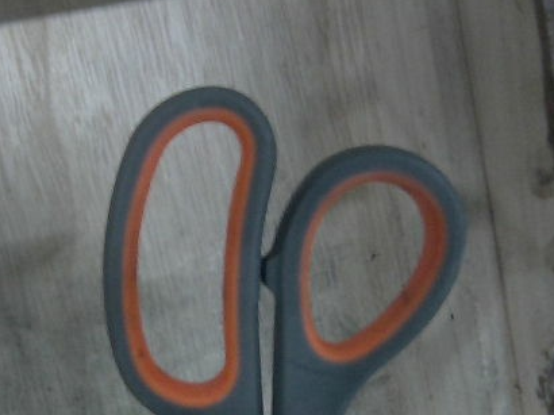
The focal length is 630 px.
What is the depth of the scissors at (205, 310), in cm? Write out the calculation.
True size: about 6.5 cm
Edges: (104, 260), (359, 386)
Size in pixels = sqrt((359 - 104)^2 + (386 - 260)^2) = 284 px
Distance = focal length * true size / size in pixels = 630 * 6.5 / 284 = 14.4 cm
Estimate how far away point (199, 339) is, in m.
0.20
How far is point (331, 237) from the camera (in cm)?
20.4
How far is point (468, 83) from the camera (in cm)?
16.7
